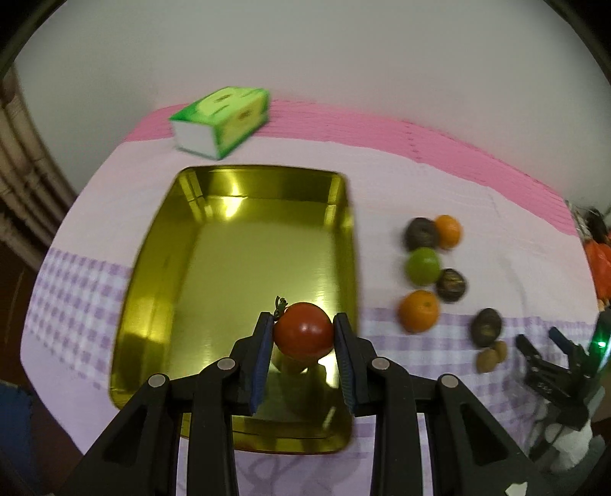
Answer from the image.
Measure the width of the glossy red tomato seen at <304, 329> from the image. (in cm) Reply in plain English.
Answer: The physical width of the glossy red tomato seen at <304, 329> comes out to 3.0 cm.
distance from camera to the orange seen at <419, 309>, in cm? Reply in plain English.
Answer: The orange seen at <419, 309> has a depth from the camera of 18.0 cm.
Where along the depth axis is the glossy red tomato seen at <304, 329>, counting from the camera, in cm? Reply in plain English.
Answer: The depth of the glossy red tomato seen at <304, 329> is 10.7 cm.
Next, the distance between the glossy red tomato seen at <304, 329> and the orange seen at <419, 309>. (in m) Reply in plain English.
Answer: The real-world distance between the glossy red tomato seen at <304, 329> and the orange seen at <419, 309> is approximately 0.122 m.
